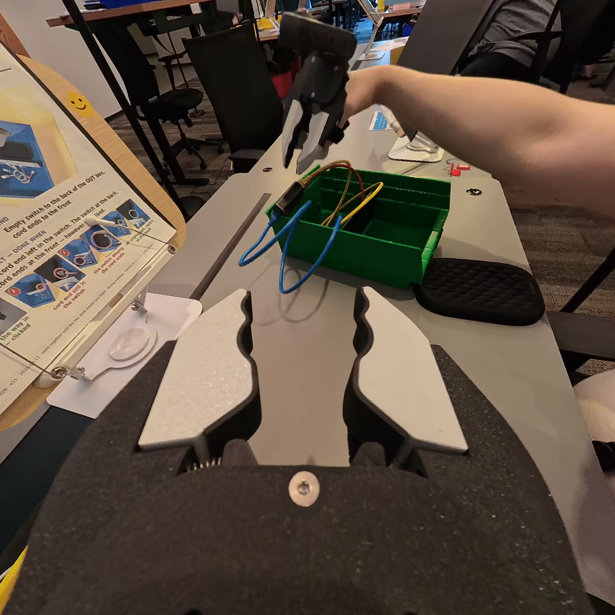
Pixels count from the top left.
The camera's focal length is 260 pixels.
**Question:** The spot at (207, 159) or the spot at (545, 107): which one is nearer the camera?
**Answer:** the spot at (545, 107)

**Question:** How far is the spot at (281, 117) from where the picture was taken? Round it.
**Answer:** roughly 1.46 metres

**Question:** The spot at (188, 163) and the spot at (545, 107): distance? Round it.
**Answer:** roughly 3.21 metres

